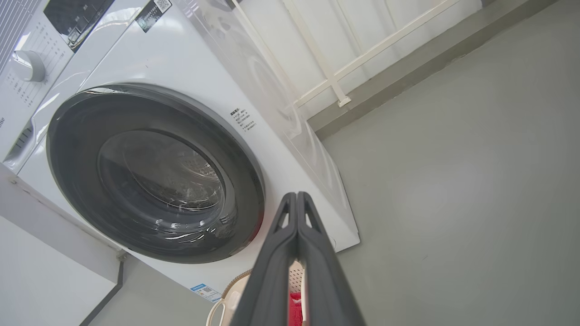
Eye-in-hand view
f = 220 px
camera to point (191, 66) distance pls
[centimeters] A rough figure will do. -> roughly 39cm
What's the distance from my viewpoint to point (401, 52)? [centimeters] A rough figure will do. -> roughly 129cm
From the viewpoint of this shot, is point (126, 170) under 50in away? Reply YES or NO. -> YES
